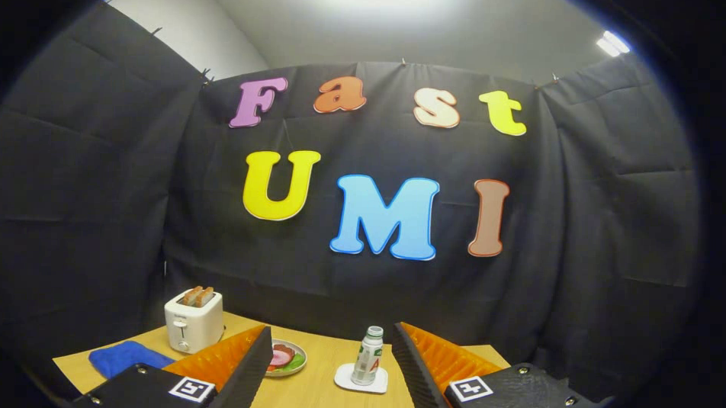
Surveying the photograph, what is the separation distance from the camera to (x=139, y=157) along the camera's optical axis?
0.75 meters

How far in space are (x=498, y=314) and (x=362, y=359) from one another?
0.58 metres

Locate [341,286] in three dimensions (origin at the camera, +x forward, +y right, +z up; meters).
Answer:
(0.801, -0.070, -0.319)

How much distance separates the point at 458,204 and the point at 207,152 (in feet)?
3.56

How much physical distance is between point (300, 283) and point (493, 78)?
1293 mm

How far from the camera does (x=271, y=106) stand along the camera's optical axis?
0.98 m

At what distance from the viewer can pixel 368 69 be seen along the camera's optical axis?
961 millimetres

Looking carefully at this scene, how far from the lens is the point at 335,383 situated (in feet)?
1.51

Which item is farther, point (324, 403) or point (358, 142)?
point (358, 142)

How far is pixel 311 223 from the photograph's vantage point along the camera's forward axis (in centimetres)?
85.4

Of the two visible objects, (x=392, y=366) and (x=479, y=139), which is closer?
(x=392, y=366)

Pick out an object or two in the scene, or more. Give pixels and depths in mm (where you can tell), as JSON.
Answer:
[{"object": "small bottle", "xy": [367, 356], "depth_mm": 463}, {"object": "square black-and-white coded marker", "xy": [191, 390], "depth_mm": 43}, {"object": "blue cloth", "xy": [127, 358]}]

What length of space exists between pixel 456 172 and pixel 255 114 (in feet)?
2.89

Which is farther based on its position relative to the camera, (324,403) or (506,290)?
(506,290)

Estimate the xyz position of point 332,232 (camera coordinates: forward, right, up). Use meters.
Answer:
(0.841, -0.102, -0.110)

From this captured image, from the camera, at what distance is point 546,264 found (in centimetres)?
71.5

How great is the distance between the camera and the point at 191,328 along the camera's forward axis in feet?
1.37

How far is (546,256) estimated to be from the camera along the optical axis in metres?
0.72
